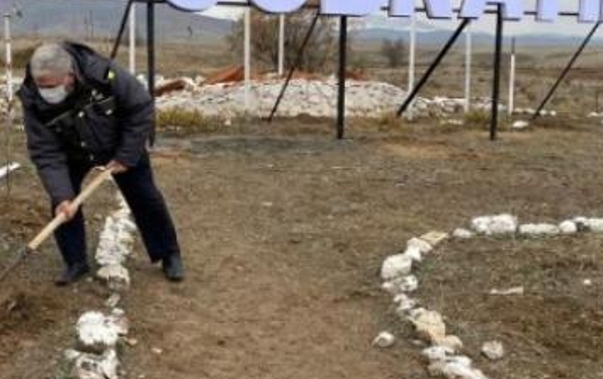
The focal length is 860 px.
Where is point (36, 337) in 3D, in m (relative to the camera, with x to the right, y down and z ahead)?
(-1.43, 0.80, 4.62)

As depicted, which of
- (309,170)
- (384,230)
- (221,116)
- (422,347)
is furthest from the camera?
(221,116)

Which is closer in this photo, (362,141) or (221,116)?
(362,141)

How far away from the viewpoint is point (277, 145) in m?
12.3

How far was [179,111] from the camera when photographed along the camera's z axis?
47.8ft

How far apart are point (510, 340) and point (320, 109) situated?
12.4 meters

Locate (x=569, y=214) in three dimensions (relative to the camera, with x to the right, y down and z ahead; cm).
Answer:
(257, 23, 858)

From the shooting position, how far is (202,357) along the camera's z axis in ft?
15.7

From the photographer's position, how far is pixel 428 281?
6.18 m

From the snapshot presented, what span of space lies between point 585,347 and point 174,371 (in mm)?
2319

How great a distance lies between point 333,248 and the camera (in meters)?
7.06

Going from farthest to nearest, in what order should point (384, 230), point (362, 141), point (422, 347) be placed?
point (362, 141)
point (384, 230)
point (422, 347)

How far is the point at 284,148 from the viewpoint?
39.5 ft

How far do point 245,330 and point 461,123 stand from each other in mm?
11655

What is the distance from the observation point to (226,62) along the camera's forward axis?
4144 cm

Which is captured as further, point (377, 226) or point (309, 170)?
point (309, 170)

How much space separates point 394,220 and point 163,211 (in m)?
2.86

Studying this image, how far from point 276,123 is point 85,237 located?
29.7 feet

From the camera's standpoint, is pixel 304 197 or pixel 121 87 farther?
pixel 304 197

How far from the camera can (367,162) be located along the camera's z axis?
36.6 ft

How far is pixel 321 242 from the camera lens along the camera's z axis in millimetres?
7257

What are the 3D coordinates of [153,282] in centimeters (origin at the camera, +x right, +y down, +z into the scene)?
(-101, 64, 588)

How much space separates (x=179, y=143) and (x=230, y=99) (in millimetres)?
5027
